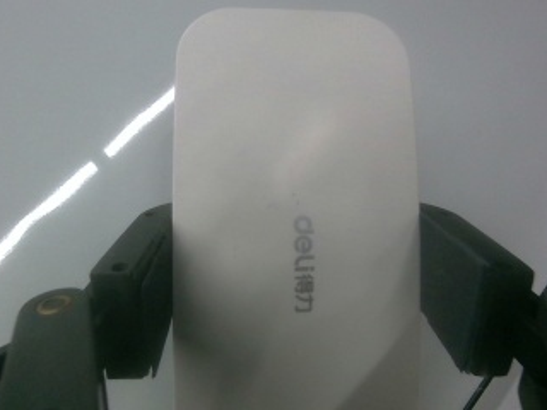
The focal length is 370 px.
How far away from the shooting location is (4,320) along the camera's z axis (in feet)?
0.53

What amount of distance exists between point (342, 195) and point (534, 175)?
0.464ft

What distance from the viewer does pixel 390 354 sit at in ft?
0.30

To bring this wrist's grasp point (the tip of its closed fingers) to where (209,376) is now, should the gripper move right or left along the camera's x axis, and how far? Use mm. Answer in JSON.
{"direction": "left", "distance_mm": 20}

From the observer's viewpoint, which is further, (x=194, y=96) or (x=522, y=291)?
(x=194, y=96)

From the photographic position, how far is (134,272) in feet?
0.22

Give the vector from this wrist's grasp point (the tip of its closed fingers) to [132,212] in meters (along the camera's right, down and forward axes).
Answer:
(-0.075, -0.004, 0.068)

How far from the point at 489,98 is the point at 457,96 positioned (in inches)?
0.72

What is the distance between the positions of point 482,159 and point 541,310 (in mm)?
125

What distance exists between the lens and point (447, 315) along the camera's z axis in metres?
0.08

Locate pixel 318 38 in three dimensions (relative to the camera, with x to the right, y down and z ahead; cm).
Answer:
(1.2, -4.3, 9.6)

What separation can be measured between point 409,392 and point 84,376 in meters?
0.07

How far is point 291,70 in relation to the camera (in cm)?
9.4

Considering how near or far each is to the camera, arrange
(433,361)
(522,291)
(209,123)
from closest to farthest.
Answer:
(522,291)
(209,123)
(433,361)

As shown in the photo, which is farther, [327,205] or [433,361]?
[433,361]

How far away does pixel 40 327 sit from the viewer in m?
0.06

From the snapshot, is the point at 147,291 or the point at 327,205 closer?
the point at 147,291

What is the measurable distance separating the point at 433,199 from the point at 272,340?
110 millimetres

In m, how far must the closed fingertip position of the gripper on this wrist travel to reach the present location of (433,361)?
0.09

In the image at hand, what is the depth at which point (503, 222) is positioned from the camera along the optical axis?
0.17m

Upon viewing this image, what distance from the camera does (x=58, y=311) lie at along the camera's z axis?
6.3 centimetres

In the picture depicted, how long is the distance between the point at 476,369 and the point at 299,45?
3.28 inches

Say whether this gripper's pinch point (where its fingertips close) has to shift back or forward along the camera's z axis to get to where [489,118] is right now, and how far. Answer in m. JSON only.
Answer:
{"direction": "forward", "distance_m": 0.065}

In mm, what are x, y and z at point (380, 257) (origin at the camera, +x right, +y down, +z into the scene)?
(26, 13, 92)

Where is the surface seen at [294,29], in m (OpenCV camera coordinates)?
(0.005, -0.045, 0.095)

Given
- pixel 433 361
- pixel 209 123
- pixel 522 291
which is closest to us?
pixel 522 291

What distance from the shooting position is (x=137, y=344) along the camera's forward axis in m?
0.07
